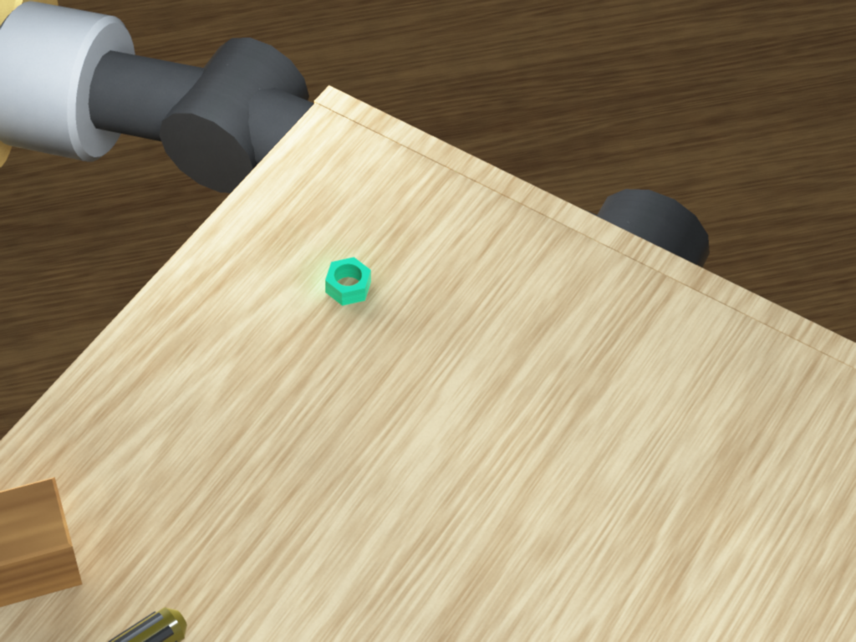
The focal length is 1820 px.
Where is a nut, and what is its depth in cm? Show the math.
Pixel: (348, 271)
Edge pixels: (325, 281), (370, 281)
Size in the image = 370 − 325 = 45 px
Actual size ≈ 1.4 cm
Distance = focal length × actual size / size in the image = 1820 × 1.4 / 45 = 56.6 cm
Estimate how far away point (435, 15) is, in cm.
281.5
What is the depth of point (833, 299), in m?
2.505
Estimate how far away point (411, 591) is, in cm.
50.8
